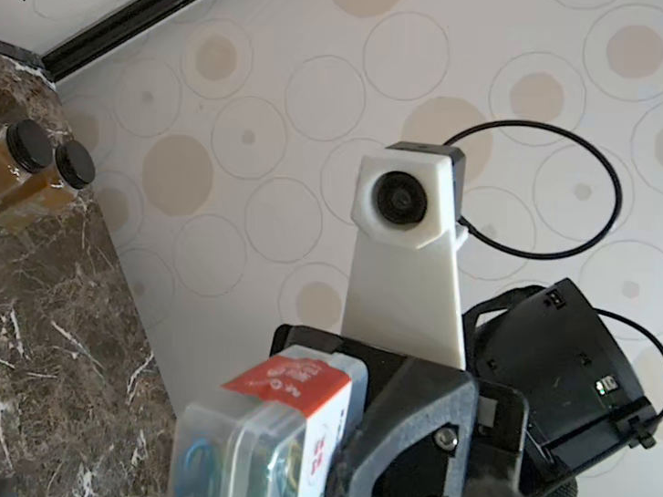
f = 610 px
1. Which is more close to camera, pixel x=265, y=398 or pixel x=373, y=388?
Pixel x=265, y=398
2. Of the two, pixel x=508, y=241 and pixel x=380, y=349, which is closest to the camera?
Pixel x=380, y=349
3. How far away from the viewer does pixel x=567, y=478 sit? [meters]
0.338 m
